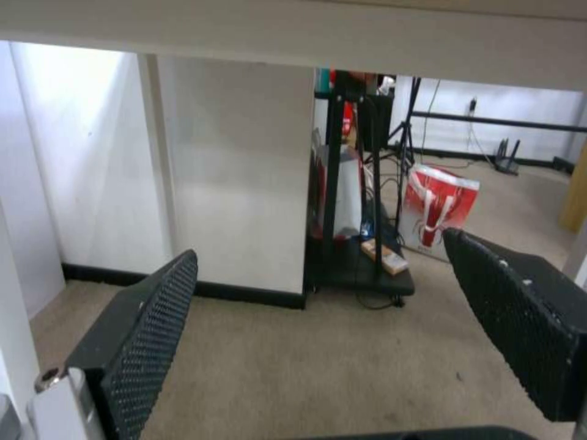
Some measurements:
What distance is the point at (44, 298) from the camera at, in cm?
Roughly 100.6 centimeters.
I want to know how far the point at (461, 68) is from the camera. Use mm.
Depth: 273 millimeters.
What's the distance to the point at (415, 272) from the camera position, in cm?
Roughly 131.0 centimeters from the viewpoint.
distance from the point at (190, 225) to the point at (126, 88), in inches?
Roughly 14.4 inches.
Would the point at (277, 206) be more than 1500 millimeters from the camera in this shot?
no
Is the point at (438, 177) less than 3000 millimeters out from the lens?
yes
